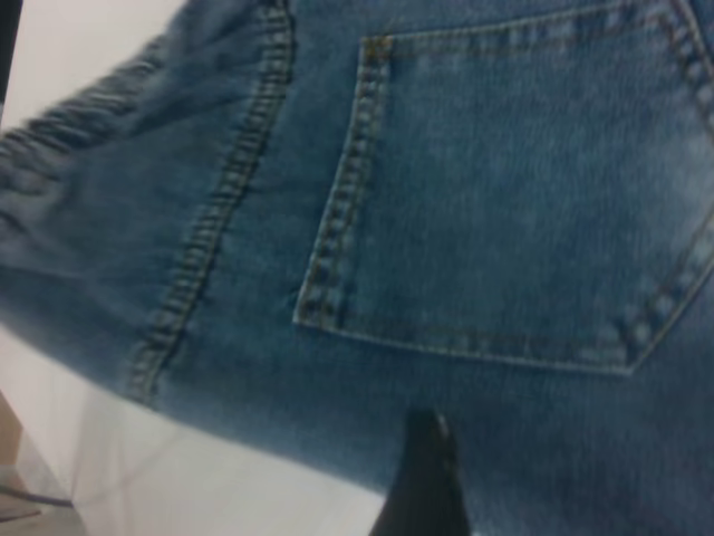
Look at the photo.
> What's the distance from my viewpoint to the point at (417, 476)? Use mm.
Roughly 98 mm.
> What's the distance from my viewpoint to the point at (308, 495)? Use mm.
Roughly 339 mm.
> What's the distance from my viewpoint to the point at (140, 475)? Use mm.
Roughly 452 mm.
